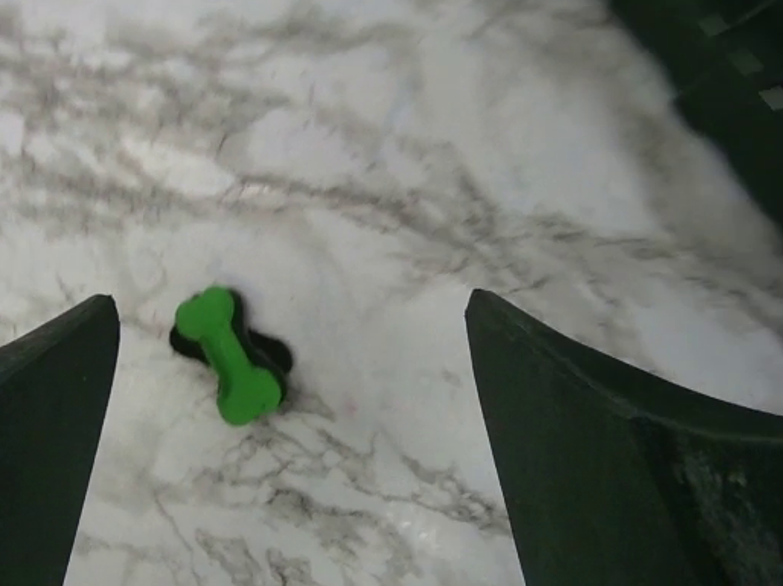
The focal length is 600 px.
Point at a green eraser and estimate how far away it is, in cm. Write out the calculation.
Pixel: (207, 318)
Edges: (199, 294), (262, 415)
Size in the image = √((262 − 199)² + (415 − 294)²) = 136 px
True size ≈ 7.2 cm
Depth = focal length × true size ÷ size in the image = 600 × 7.2 ÷ 136 = 31.8 cm
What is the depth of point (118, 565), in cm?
33.1
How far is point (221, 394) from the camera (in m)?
0.314
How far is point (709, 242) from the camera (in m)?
0.315
